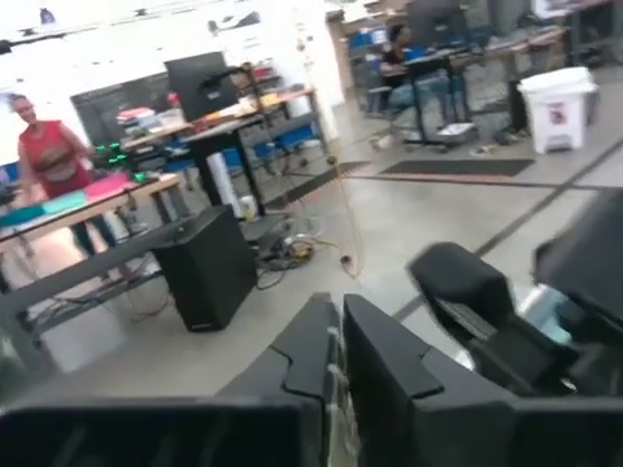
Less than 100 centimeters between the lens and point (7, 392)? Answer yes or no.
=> no
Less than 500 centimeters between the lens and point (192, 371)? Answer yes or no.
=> yes
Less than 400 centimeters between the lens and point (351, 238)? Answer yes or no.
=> yes
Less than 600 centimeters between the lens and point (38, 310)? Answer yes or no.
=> yes
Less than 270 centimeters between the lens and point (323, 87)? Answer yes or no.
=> no
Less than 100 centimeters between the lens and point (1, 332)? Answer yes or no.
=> no
